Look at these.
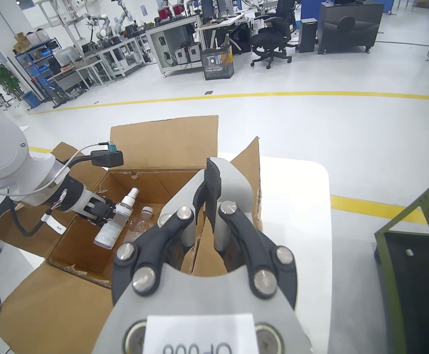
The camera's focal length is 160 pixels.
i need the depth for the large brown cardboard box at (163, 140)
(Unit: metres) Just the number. 0.37
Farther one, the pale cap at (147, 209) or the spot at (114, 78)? spot at (114, 78)
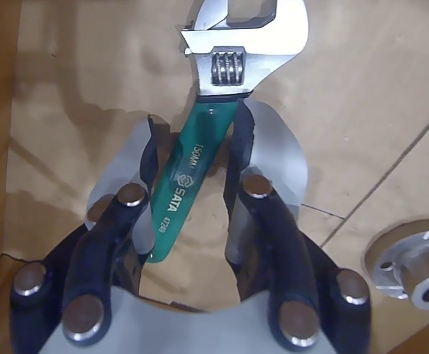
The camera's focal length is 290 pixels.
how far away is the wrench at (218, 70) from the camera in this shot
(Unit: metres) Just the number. 0.10
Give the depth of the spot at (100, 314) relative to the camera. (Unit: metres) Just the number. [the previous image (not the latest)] 0.20
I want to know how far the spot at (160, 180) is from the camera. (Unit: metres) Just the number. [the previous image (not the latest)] 0.39
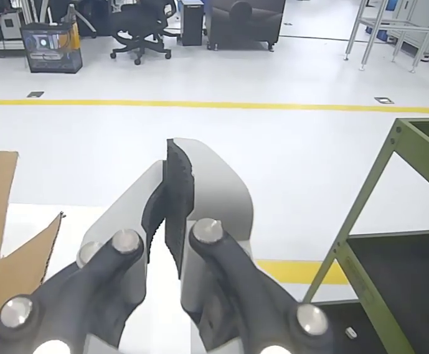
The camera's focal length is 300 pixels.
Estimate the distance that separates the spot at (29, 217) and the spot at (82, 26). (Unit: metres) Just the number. 3.62
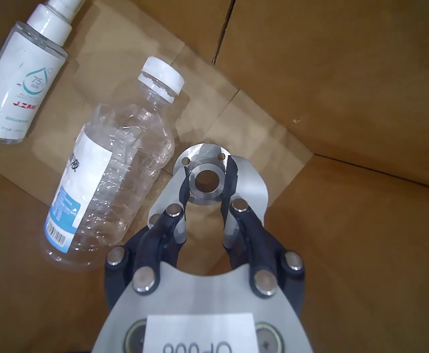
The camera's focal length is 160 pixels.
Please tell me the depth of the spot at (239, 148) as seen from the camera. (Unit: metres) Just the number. 0.16
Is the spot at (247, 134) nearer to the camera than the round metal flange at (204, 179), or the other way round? round metal flange at (204, 179)
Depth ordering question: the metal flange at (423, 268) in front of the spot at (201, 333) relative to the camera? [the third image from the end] no
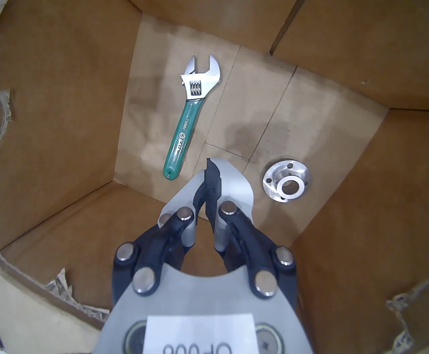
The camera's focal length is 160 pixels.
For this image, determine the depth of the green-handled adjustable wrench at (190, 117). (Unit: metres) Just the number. 0.19
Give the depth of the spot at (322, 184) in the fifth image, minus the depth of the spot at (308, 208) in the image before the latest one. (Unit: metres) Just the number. 0.06
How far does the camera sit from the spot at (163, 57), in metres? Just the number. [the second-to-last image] 0.13
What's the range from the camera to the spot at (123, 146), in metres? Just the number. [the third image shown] 1.81
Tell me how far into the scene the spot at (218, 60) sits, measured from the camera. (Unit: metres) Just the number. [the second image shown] 0.10
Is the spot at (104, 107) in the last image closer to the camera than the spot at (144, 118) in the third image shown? yes
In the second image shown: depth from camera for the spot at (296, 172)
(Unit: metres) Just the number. 0.10
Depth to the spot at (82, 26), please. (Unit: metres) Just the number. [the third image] 3.35
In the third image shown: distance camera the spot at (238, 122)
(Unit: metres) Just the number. 2.18
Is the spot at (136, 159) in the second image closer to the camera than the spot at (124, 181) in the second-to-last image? yes
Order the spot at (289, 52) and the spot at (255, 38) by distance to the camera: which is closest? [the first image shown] spot at (255, 38)
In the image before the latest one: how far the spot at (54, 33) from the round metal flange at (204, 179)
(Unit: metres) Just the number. 0.16
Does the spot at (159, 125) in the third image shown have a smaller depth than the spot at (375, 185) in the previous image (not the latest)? no
